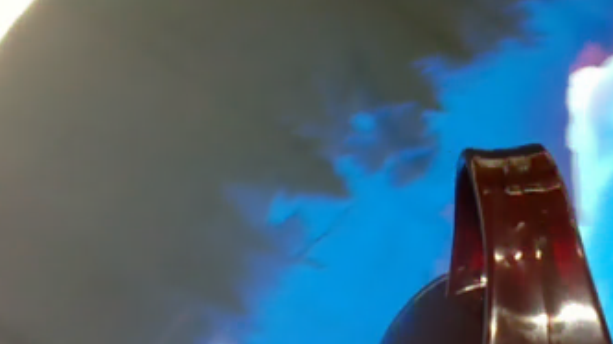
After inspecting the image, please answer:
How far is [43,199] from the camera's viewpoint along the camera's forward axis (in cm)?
58.0

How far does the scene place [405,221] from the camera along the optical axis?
581 mm

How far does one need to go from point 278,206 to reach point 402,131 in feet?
0.344

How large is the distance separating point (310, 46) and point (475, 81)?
126 millimetres

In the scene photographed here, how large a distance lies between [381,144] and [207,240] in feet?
0.458

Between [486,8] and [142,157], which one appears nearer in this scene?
[142,157]

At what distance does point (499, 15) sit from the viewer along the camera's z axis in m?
0.632

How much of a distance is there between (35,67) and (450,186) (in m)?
0.301

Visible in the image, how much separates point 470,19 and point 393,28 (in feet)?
0.200

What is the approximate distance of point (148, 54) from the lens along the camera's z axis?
61.4 cm

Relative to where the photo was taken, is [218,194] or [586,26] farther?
[586,26]

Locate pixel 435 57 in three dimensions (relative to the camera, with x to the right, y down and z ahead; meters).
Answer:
(0.096, -0.086, 0.620)

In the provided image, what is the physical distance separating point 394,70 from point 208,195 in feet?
0.537

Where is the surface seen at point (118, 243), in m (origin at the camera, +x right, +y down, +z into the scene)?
(-0.124, 0.048, 0.573)

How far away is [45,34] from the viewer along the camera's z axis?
61.5 centimetres

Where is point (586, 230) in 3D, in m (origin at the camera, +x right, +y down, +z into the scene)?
(0.202, 0.042, 0.583)

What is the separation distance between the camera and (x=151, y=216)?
0.579 meters

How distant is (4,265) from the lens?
22.28 inches

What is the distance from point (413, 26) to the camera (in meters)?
0.627

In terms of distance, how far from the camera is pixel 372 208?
22.99 inches
